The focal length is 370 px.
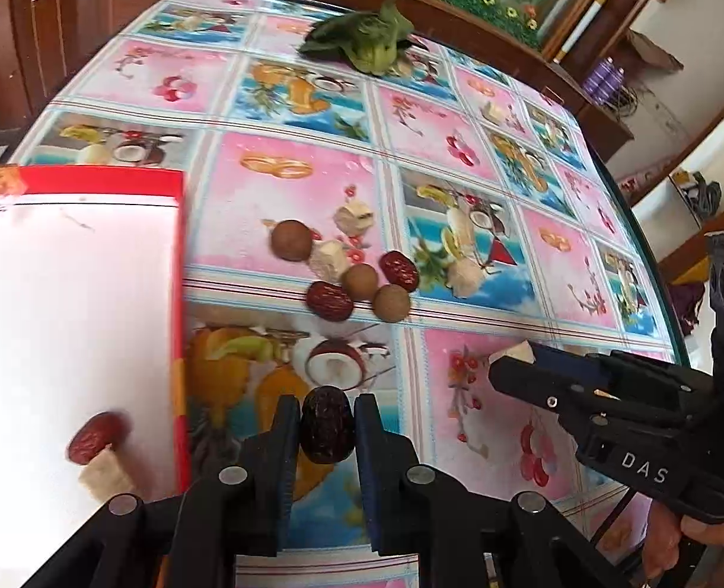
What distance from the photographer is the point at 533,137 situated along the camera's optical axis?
19.07 inches

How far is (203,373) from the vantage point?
0.543ft

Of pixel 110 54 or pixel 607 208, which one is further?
pixel 607 208

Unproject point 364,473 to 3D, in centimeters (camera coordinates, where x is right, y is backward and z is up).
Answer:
(0.1, -8.3, -4.5)

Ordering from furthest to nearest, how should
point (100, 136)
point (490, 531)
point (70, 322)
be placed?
point (100, 136)
point (70, 322)
point (490, 531)

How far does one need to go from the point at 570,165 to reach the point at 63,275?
64.6 centimetres

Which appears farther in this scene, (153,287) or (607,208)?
(607,208)

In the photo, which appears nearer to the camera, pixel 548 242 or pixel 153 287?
pixel 153 287

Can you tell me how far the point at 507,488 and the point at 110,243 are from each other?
28.2 centimetres

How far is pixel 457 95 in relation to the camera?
44.6cm

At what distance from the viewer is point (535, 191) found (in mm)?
385

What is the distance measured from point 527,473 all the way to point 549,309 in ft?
0.477

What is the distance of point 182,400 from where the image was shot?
0.425 feet

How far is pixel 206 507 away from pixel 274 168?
234mm

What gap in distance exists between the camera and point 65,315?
0.139 metres

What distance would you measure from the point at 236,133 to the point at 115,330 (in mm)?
179

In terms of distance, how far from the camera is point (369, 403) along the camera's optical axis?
11.1 cm

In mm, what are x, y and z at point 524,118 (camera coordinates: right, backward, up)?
(272, -509, 287)

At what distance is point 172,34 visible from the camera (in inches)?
11.78

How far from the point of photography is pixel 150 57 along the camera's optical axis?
26.5 centimetres

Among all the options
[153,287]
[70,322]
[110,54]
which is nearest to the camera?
[70,322]

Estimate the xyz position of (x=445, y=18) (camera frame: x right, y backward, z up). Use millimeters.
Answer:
(321, -1000, 977)

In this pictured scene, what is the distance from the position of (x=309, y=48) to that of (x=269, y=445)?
15.65 inches
